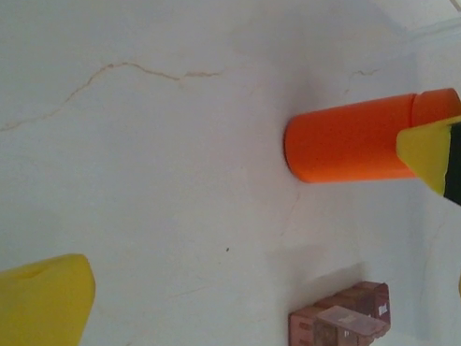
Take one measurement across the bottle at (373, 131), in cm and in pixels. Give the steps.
True span ≈ 4.9 cm
Opposite edges: (369, 101), (381, 179)
Apparent span = sqrt((381 - 369)^2 + (179 - 101)^2) = 79 px
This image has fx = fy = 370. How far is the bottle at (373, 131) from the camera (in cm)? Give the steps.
Depth = focal length * true span / apparent span = 370 * 4.9 / 79 = 22.9 cm
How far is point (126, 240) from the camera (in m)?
0.170
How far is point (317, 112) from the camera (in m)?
0.257
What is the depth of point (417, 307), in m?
0.420
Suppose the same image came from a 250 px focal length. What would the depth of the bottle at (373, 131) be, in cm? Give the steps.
Depth = focal length * true span / apparent span = 250 * 4.9 / 79 = 15.5 cm
